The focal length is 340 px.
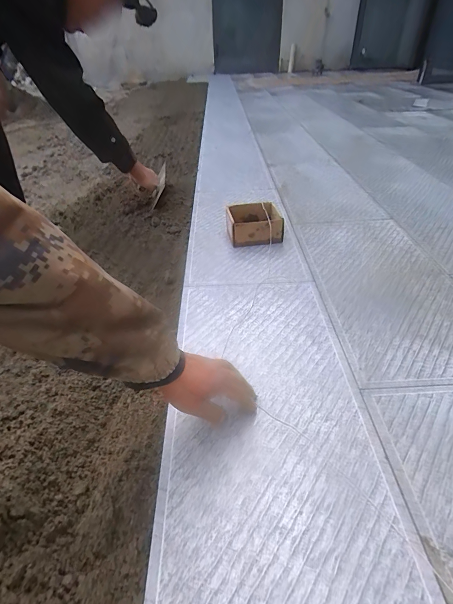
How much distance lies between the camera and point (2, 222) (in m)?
0.250

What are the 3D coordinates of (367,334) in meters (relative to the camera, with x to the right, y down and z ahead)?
(0.259, 0.059, 0.627)

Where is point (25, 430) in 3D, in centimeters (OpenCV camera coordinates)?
(-29.5, 18.8, 50.0)

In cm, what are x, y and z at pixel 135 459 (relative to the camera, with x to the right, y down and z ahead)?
(-12.5, 21.7, 47.0)

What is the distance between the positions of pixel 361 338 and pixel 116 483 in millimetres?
460

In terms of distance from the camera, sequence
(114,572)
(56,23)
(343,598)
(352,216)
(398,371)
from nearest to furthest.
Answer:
(343,598)
(114,572)
(398,371)
(56,23)
(352,216)

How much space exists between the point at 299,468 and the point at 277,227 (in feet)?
2.015

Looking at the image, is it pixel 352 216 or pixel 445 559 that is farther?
pixel 352 216

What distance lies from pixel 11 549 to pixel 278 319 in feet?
1.688

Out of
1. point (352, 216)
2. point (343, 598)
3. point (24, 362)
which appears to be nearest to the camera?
point (343, 598)

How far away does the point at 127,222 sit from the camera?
1.087 meters

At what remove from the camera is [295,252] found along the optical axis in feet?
2.889

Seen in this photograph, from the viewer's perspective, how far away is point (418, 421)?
0.491m

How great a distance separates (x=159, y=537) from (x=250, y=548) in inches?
4.10

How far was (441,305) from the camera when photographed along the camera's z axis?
2.248 feet

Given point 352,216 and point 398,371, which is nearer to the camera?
point 398,371

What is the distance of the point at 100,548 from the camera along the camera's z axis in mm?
396

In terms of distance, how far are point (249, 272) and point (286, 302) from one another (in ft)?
0.484

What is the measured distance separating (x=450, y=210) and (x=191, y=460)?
1063 mm

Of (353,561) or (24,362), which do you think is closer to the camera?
(353,561)

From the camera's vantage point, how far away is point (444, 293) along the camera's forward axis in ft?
2.341

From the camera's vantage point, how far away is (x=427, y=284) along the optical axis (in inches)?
29.28

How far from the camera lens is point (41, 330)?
0.293m
